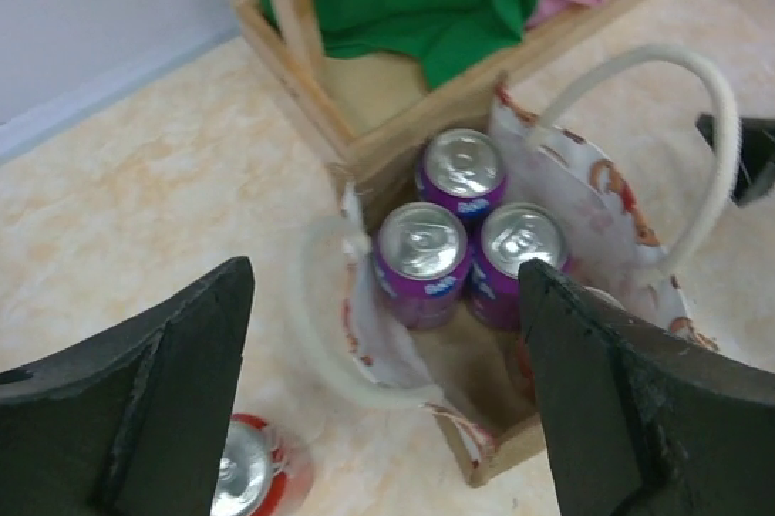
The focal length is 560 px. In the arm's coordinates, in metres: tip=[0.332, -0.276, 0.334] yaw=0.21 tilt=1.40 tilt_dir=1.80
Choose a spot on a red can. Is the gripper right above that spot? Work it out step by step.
Red can: pixel (248, 493)
Spot straight below the gripper: (412, 395)
Error right in the picture ≈ -0.092 m
Error up in the picture ≈ -0.045 m
Picture right, in the arm's axes = (cos(yaw), sin(yaw)) = (cos(0.21), sin(0.21)) = (0.978, 0.208)
Picture up, in the arm's axes = (-sin(yaw), cos(yaw)) = (-0.208, 0.978)
Move = error right * picture right + error up * picture up = -0.092 * (0.978, 0.208) + (-0.045) * (-0.208, 0.978) = (-0.081, -0.063) m
Target = tip + move = (0.332, -0.276) + (-0.081, -0.063) = (0.251, -0.339) m
Length of the move = sqrt((-0.081)^2 + (-0.063)^2) = 0.103 m
Lined up (within 0.02 m)? 0.103 >= 0.02, so no
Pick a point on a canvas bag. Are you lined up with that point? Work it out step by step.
Canvas bag: pixel (568, 202)
Spot straight below the gripper: (412, 395)
Error right in the picture ≈ 0.106 m
Error up in the picture ≈ 0.135 m
Picture right, in the arm's axes = (cos(yaw), sin(yaw)) = (cos(0.21), sin(0.21)) = (0.978, 0.208)
Picture up, in the arm's axes = (-sin(yaw), cos(yaw)) = (-0.208, 0.978)
Move = error right * picture right + error up * picture up = 0.106 * (0.978, 0.208) + 0.135 * (-0.208, 0.978) = (0.076, 0.154) m
Target = tip + move = (0.332, -0.276) + (0.076, 0.154) = (0.408, -0.122) m
Length of the move = sqrt(0.076^2 + 0.154^2) = 0.172 m
Lined up (within 0.02 m)? 0.172 >= 0.02, so no
